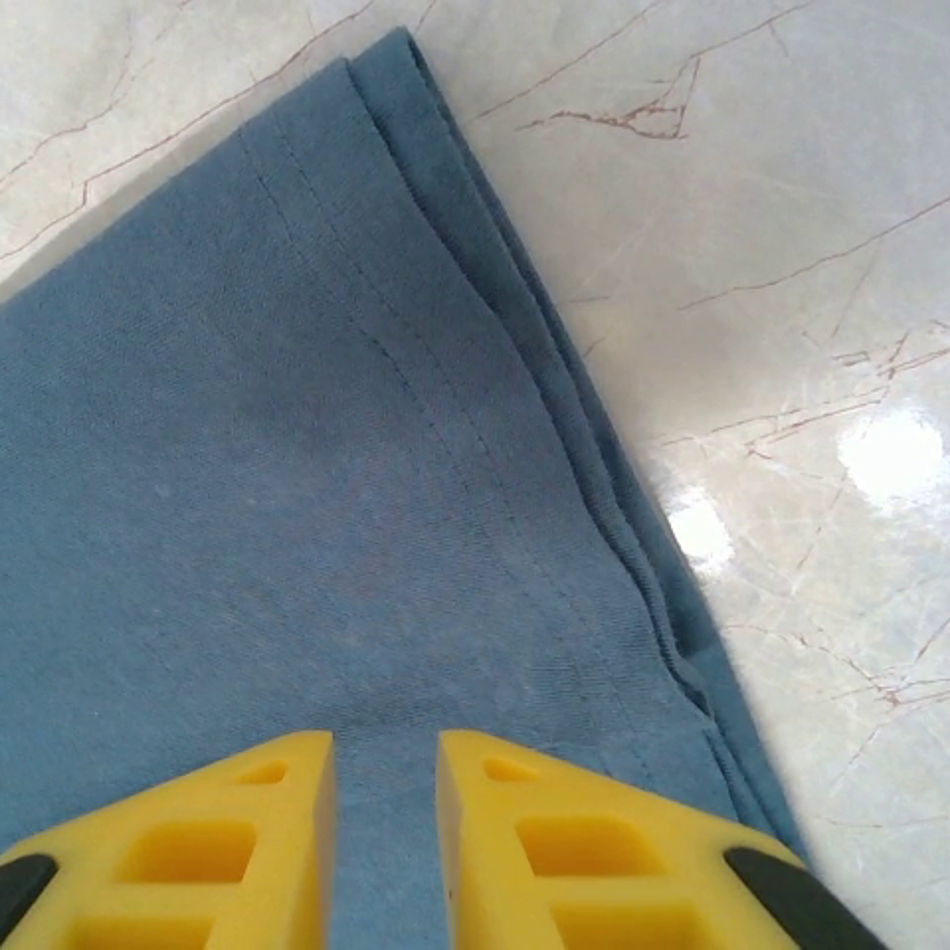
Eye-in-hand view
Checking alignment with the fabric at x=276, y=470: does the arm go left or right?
Looks like left.
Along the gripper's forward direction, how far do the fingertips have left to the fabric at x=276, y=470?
About 2.3 inches along the axis.
